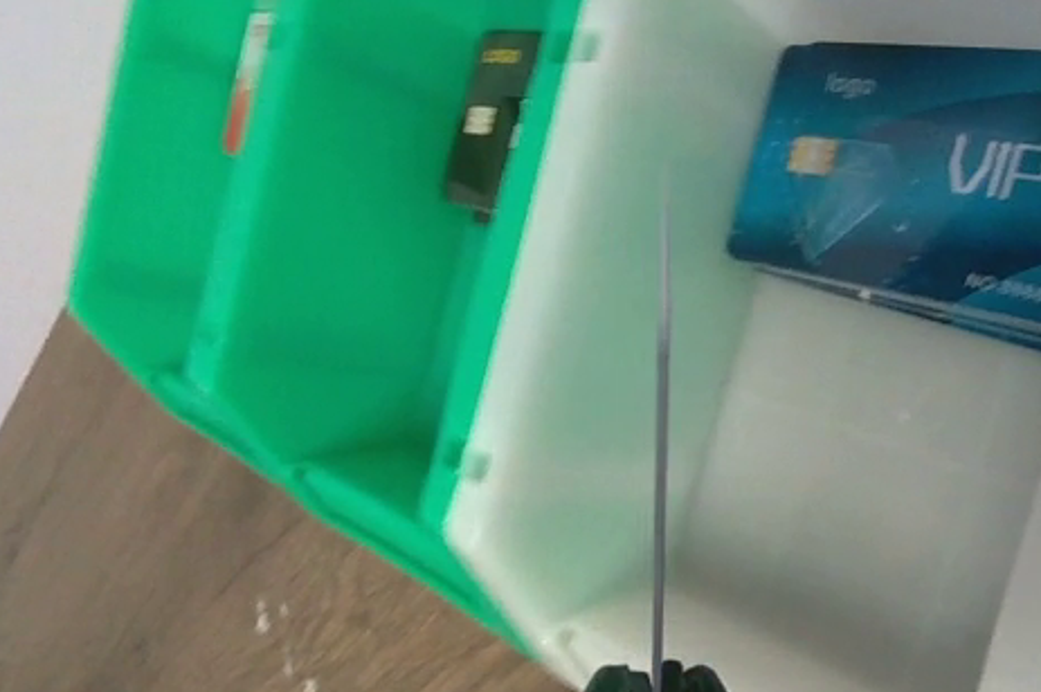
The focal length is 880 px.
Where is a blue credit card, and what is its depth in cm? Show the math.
Location: (943, 183)
Opposite edges: (906, 308), (981, 49)
Apparent size = √((981 − 906)² + (308 − 49)²) = 270 px
Physical size ≈ 5.6 cm
Depth = focal length × physical size / apparent size = 880 × 5.6 / 270 = 18.3 cm
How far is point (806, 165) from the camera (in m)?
0.205
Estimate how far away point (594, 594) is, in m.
0.217
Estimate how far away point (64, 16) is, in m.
0.421
